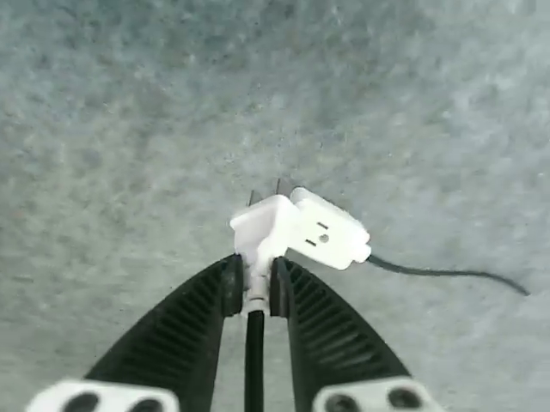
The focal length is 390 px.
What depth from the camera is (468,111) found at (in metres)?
0.209

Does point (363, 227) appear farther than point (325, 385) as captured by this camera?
Yes

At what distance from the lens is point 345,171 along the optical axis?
8.61 inches

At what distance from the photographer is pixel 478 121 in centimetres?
21.2

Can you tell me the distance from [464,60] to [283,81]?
0.303 feet

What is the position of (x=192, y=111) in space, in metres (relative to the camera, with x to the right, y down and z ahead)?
(-0.046, -0.048, 0.197)

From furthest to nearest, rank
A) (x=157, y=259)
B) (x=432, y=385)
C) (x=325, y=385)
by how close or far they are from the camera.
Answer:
(x=432, y=385)
(x=157, y=259)
(x=325, y=385)

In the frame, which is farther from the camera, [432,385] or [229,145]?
[432,385]

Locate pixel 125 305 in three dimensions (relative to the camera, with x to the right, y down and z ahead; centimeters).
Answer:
(-10.0, 6.4, 24.8)

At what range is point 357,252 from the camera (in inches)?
8.81

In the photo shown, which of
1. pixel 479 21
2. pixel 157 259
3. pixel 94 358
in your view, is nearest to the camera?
pixel 479 21

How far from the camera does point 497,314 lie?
0.919ft

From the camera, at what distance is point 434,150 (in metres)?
0.218

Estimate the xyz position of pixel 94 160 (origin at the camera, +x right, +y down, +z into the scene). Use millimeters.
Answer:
(-100, -24, 205)

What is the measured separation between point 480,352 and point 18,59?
1.144ft

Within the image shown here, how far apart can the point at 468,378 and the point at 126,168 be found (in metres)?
0.298

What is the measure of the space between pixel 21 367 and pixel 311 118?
25.7 cm

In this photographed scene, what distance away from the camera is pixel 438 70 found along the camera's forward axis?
0.198 meters

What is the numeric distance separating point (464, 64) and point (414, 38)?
0.031 metres

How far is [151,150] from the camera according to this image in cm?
20.5

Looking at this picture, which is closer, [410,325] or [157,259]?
[157,259]

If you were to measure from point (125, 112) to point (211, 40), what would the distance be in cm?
5.6

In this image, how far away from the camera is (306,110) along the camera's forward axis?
7.94 inches
